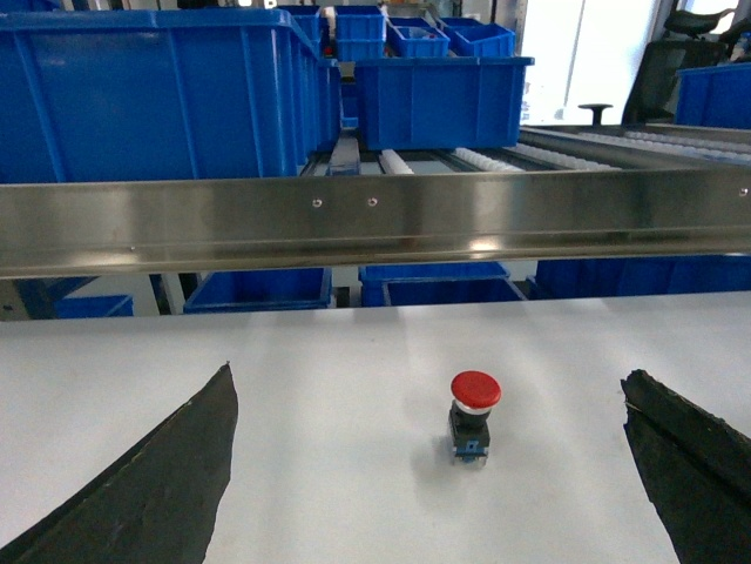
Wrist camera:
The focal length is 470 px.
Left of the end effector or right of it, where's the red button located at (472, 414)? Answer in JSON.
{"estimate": "right"}
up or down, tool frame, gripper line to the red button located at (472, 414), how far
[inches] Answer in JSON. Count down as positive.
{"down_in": 7.6}
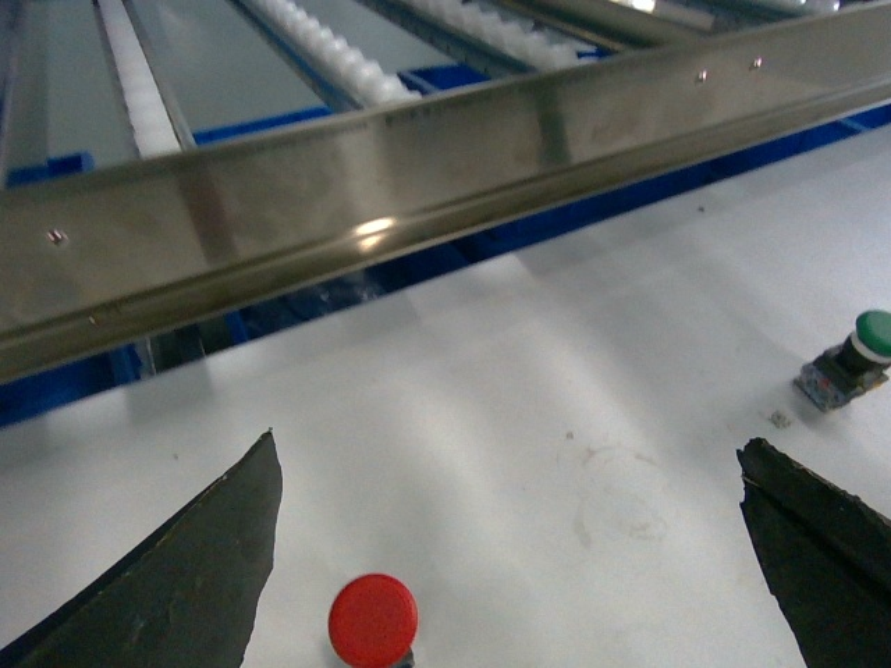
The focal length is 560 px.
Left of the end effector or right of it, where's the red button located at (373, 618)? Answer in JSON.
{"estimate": "left"}
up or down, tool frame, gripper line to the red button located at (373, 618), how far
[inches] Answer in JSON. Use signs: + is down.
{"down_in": 5.9}
